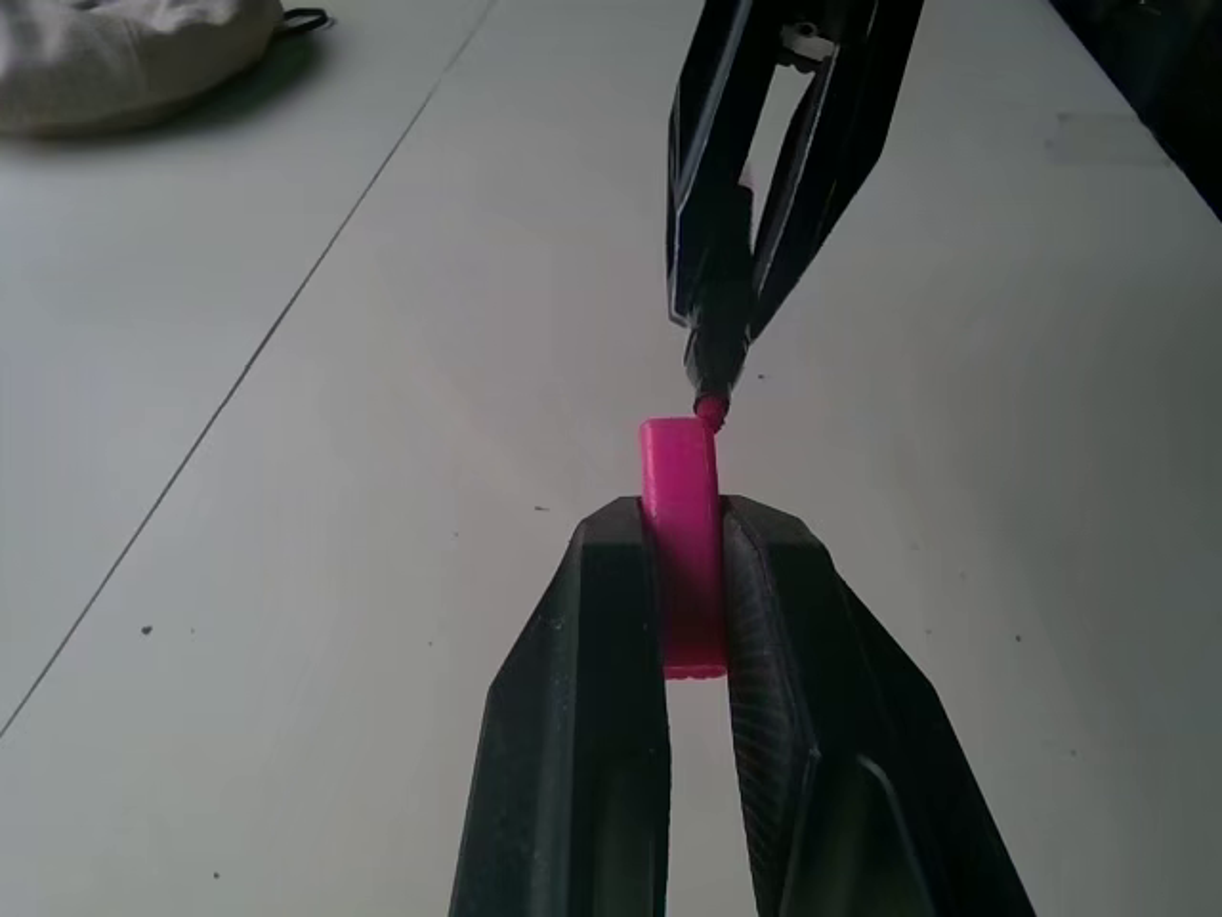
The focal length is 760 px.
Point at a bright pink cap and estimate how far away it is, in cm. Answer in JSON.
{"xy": [680, 497], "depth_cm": 9.5}
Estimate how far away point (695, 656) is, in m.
0.088
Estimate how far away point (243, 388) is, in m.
0.269
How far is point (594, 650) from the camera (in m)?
0.066
